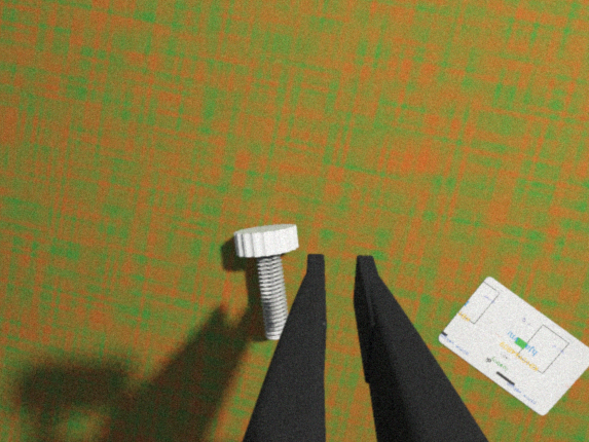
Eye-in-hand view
Please verify whether the lens is less than 4 in from the card at (516, 345).
Nope

So how far away from us is pixel (452, 66) in this picture?
It's about 8.4 in away.

I want to know how far the bolt at (269, 268) is from the camera.
Approximately 8.6 in.

distance from camera to pixel (195, 344)?
Somewhere near 10.3 in.

depth of pixel (548, 346)
About 8.8 in from the camera.

